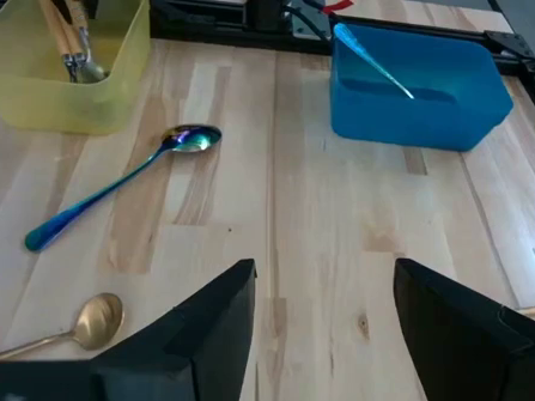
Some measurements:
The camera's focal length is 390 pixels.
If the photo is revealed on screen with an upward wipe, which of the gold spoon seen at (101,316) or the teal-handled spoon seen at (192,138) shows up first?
the gold spoon
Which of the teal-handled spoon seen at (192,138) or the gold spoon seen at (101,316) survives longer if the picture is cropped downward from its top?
the gold spoon
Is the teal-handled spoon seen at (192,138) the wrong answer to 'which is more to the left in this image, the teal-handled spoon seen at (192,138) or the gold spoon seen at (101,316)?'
yes
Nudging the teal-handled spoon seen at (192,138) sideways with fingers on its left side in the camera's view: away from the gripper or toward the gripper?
toward the gripper
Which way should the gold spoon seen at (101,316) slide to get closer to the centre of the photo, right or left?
right
